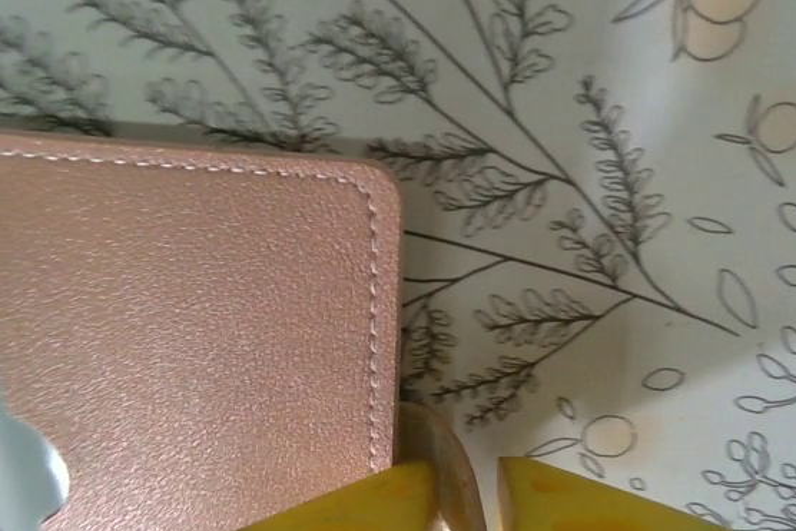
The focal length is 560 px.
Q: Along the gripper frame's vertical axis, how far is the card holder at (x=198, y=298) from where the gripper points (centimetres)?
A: Move 3.2 cm up.
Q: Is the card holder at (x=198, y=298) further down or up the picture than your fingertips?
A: The card holder at (x=198, y=298) is further up in the picture.
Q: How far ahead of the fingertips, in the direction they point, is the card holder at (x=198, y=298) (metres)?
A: Still 0.008 m.
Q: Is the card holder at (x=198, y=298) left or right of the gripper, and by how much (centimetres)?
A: My estimate is 4.2 cm left.
